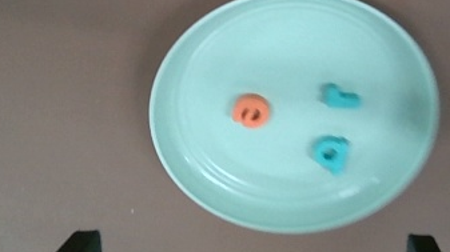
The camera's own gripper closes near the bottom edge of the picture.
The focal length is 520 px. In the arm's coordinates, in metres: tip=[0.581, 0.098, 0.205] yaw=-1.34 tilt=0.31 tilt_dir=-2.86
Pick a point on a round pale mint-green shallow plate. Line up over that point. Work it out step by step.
Round pale mint-green shallow plate: at (279, 43)
Going straight down, the gripper lands at: (267, 23)
Gap right in the image ≈ 0.008 m
Gap up in the image ≈ -0.015 m
Image right, in the arm's axes = (cos(yaw), sin(yaw)) = (cos(-1.34), sin(-1.34)) = (0.229, -0.973)
Image up, in the arm's axes = (-sin(yaw), cos(yaw)) = (0.973, 0.229)
Move = gap right × image right + gap up × image up = 0.008 × (0.229, -0.973) + (-0.015) × (0.973, 0.229) = (-0.013, -0.011) m
Target = tip + move = (0.581, 0.098) + (-0.013, -0.011) = (0.568, 0.087) m
Distance to move = √((-0.013)² + (-0.011)²) = 0.017 m
Lined up already (within 0.02 m)? 0.017 < 0.02, so yes
